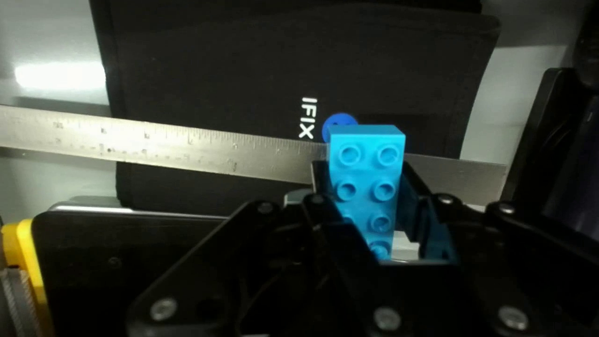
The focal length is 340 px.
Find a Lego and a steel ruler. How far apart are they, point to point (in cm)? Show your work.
Lego: pixel (366, 173), depth ≈ 15.4 cm
Steel ruler: pixel (187, 147), depth ≈ 19.5 cm
Gap in the image plane ≈ 9.5 cm
Depth gap = 19.5 − 15.4 = 4.1 cm
Distance = √(gap in the image plane² + depth gap²) = √(9.5² + 4.1²) = 10.3 cm
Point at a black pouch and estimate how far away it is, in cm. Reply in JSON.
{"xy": [234, 70], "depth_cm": 20.0}
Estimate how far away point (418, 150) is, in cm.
21.2
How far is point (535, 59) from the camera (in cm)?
20.3
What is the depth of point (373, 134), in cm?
14.9
